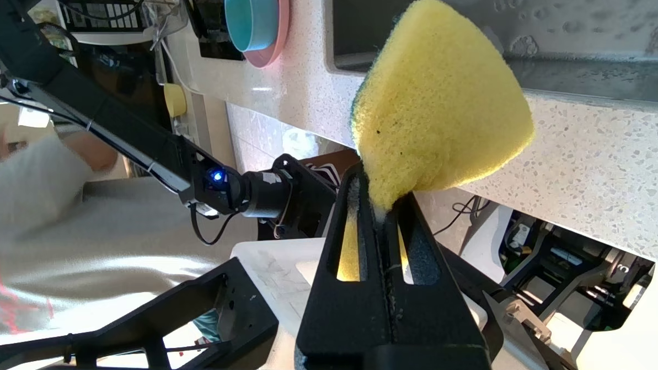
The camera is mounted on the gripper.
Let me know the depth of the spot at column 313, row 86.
54.7 centimeters

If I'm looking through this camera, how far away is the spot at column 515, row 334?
37.4 centimeters

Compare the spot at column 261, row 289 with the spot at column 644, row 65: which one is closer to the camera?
The spot at column 261, row 289

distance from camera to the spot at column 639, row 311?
81.0 centimeters

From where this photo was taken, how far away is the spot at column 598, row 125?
24.7 centimeters

